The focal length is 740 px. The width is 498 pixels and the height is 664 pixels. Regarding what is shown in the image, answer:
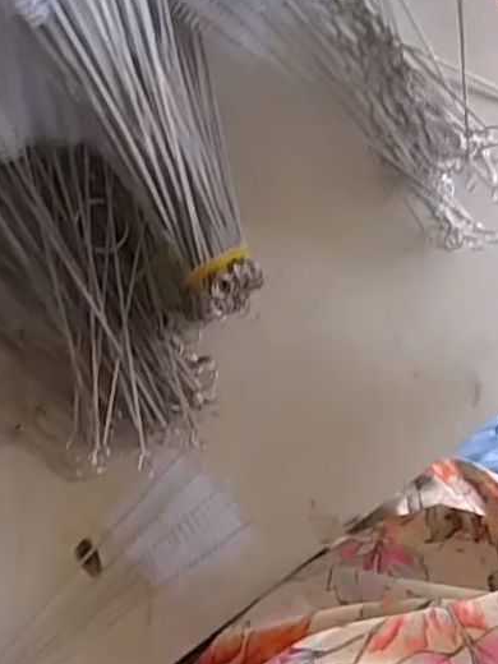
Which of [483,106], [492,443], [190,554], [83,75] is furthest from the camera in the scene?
[492,443]

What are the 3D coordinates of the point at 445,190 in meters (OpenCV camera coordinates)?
(0.106, -0.075, 0.388)

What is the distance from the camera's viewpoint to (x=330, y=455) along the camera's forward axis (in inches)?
14.94

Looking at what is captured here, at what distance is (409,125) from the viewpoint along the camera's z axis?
38.1cm

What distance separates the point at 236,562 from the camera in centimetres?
36.4

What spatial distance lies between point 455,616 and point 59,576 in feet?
0.686

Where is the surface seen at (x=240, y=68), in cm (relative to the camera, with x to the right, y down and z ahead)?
(-0.3, -12.8, 36.5)

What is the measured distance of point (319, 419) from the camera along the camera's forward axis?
383mm

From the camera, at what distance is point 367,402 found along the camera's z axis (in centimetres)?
38.5

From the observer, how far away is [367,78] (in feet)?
1.232

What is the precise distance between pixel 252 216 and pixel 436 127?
0.354 feet

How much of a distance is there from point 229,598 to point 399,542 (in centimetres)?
8.8

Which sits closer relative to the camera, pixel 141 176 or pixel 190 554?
pixel 141 176

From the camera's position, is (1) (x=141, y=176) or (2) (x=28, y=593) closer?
(1) (x=141, y=176)

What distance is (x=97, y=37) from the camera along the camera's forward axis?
31.0 cm

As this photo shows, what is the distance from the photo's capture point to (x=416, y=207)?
1.275 feet

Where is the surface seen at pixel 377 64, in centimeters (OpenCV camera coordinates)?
(6.6, -13.6, 37.4)

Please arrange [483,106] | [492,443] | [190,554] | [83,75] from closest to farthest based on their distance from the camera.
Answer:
[83,75]
[190,554]
[483,106]
[492,443]

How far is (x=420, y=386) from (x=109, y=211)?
180mm

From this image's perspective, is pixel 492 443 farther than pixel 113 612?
Yes

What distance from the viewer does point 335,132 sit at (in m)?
0.380

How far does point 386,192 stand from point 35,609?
27.3cm

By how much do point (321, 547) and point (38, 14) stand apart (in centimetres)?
27.0
